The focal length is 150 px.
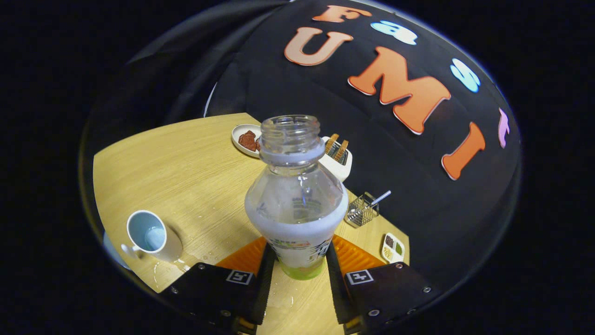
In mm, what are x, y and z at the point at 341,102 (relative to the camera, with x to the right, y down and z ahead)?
(155, -319, 523)

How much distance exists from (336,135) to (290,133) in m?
0.443

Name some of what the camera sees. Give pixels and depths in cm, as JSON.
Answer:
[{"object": "wooden table", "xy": [185, 167], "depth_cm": 34.5}]

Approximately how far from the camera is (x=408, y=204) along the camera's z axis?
1.739ft

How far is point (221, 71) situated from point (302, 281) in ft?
4.101

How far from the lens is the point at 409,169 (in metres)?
0.485

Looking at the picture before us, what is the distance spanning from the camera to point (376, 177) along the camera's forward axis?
0.566 m

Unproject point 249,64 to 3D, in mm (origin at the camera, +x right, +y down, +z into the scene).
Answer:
(-311, -749, 642)

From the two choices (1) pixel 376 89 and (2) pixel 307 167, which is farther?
(1) pixel 376 89

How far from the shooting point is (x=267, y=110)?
71.3 centimetres

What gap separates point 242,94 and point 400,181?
97.7 cm

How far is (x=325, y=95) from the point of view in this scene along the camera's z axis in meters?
0.541

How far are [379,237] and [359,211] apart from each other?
0.167 m

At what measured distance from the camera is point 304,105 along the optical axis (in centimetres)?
60.7

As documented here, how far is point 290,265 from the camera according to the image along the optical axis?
0.386 ft

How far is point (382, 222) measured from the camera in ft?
1.781

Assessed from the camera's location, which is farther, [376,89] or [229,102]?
[229,102]
